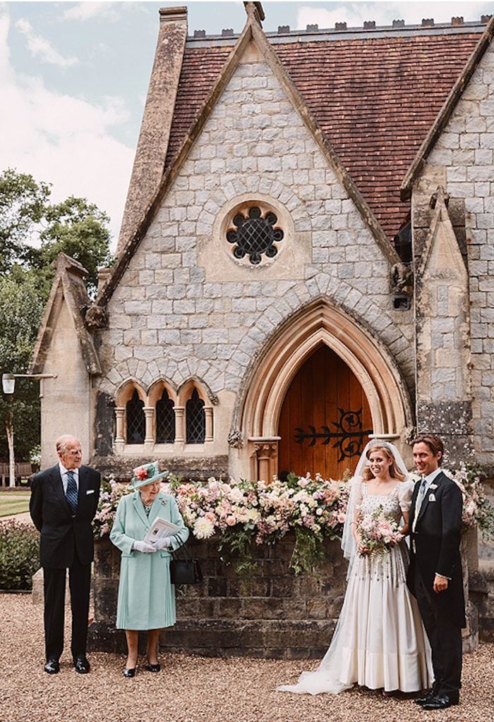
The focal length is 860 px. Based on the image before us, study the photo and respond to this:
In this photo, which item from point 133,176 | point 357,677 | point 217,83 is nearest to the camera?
point 357,677

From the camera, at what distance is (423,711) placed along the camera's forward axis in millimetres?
5688

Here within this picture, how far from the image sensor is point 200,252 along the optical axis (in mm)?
9992

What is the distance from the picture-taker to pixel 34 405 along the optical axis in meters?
32.8

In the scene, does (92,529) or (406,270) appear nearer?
(92,529)

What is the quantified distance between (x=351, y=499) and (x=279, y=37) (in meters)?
9.85

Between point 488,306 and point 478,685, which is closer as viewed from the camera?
point 478,685

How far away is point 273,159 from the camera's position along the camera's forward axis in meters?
9.92

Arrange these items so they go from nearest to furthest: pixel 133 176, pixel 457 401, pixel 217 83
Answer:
pixel 457 401
pixel 217 83
pixel 133 176

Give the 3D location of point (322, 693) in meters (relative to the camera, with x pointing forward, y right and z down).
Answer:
(6.11, 0.54, 2.37)

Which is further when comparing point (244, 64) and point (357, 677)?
point (244, 64)

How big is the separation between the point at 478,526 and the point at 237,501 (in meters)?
2.60

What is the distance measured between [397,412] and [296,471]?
1.72m

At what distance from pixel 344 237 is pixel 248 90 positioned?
214 cm

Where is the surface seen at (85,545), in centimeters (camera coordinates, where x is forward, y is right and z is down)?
(683, -129, 147)

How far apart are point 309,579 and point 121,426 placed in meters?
3.54

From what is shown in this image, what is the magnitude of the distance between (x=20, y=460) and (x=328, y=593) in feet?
118

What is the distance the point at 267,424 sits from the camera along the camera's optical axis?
387 inches

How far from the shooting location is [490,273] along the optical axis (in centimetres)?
907

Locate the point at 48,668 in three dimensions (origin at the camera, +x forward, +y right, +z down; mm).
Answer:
(6699, -1555, 2411)

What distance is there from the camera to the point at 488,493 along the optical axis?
28.6ft

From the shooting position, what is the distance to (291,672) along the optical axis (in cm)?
674

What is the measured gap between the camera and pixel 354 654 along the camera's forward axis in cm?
613
